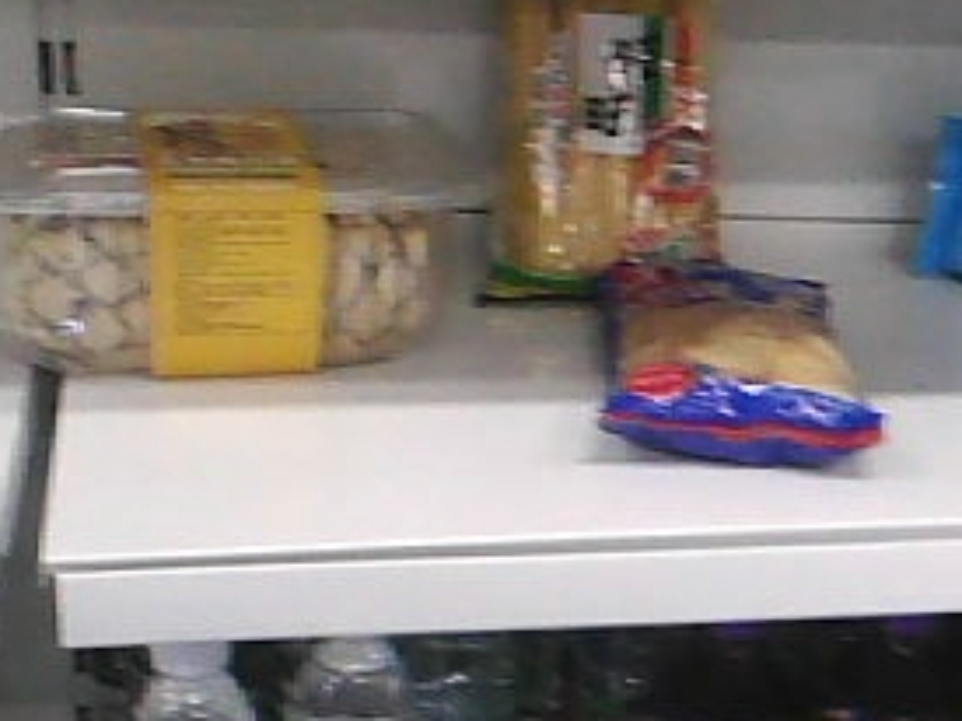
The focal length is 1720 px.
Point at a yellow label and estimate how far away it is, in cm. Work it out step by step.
Location: (236, 194)
Edge pixels: (151, 246), (322, 236)
Size in pixels = sqrt((322 - 151)^2 + (246 - 236)^2) = 171 px
True size: about 7.0 cm
Distance from the camera = focal length * true size / size in pixels = 1720 * 7.0 / 171 = 70.4 cm
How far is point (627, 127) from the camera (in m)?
0.876
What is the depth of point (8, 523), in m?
0.630
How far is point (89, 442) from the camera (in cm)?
68.3
